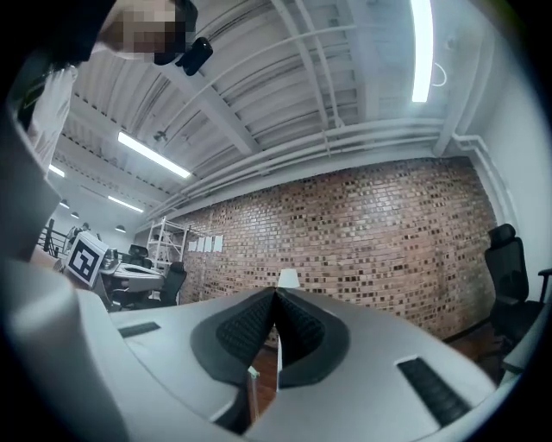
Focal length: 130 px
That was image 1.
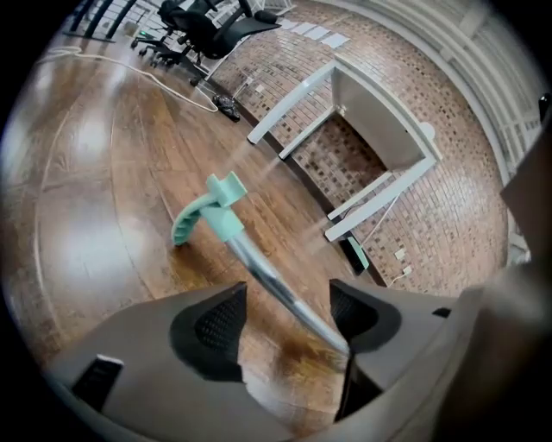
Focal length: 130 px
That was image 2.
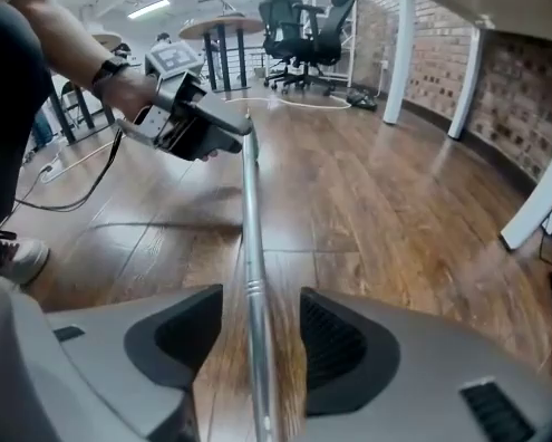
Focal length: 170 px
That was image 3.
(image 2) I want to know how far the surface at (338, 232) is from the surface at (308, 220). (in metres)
0.19
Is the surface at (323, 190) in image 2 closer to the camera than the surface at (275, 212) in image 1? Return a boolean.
true
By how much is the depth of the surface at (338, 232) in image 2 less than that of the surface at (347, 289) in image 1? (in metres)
0.47
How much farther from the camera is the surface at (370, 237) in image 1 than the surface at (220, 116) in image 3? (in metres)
0.98
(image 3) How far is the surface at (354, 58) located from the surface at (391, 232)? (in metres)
2.67
